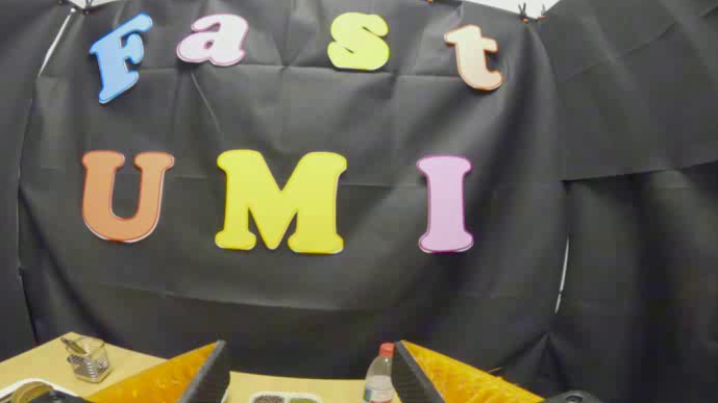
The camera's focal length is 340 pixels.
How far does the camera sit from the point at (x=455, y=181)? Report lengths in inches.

35.4 in, roughly.

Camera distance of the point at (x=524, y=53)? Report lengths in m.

Its depth is about 0.898 m.

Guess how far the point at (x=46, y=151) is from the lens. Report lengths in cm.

The depth is 69.6 cm.

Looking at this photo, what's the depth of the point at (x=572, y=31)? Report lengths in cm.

75.8 cm or so.

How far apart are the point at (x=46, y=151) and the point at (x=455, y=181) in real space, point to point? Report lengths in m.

Best guess: 1.271 m.

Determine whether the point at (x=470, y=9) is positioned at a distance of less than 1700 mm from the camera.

yes

